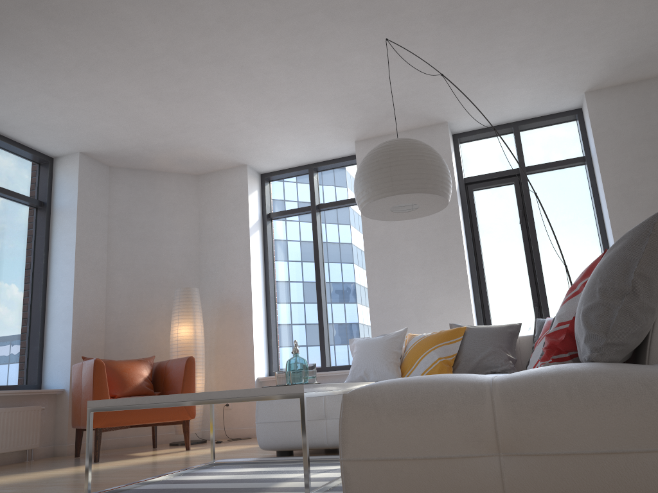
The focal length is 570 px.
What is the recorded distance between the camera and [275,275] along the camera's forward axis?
21.9 feet

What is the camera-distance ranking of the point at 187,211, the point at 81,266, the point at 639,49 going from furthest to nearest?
the point at 187,211 > the point at 81,266 > the point at 639,49

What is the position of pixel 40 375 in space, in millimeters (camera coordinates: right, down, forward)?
(-2772, 1236, 5468)

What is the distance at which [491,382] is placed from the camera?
1.47m

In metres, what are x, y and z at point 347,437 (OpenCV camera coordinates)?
(0.05, 0.51, 1.51)

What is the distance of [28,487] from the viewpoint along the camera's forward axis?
3.23 m

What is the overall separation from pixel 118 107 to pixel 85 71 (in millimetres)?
601

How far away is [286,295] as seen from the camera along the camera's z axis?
656 centimetres

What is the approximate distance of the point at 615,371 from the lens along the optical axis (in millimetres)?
1379

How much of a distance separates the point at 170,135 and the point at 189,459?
10.3 feet

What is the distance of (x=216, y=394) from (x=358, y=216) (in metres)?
4.22

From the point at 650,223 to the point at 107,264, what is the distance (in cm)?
552

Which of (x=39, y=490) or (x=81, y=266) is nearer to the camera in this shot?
(x=39, y=490)

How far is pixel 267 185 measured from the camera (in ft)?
22.6

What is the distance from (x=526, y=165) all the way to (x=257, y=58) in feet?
10.0

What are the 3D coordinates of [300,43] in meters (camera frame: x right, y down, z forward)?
(-0.22, -1.55, 4.36)

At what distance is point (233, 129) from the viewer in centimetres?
567

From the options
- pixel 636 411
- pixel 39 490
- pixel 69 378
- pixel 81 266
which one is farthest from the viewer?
pixel 81 266

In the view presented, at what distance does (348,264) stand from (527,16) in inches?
124

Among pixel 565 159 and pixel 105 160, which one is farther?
pixel 105 160

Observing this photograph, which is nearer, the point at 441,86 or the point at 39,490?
the point at 39,490

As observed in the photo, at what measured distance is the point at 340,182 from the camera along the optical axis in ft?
21.7

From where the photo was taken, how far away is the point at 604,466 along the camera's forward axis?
4.26ft
